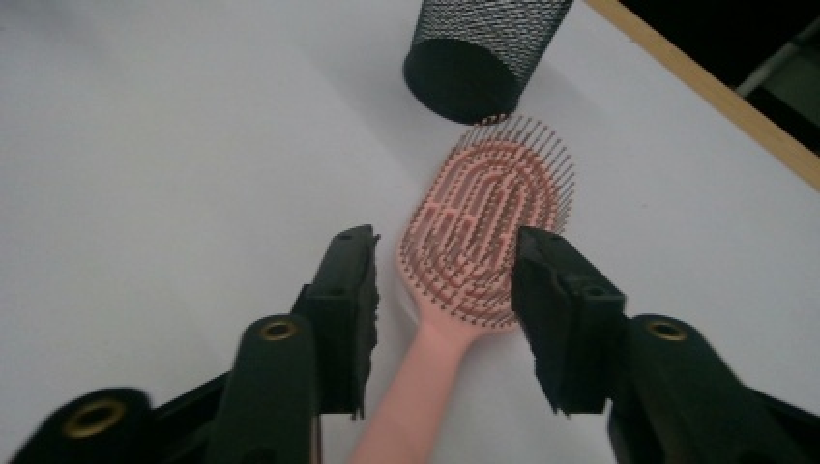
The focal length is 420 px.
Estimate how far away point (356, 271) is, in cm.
8.3
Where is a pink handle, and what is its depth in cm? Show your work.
Location: (397, 441)
Edge pixels: (391, 384), (443, 410)
Span in pixels = sqrt((443 - 391)^2 + (410 - 384)^2) = 58 px
Real span ≈ 2.1 cm
Distance from the camera = focal length * real span / span in pixels = 420 * 2.1 / 58 = 15.2 cm
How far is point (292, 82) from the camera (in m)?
0.253
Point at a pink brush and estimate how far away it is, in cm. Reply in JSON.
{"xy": [501, 188], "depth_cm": 23.1}
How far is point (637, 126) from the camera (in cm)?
31.5
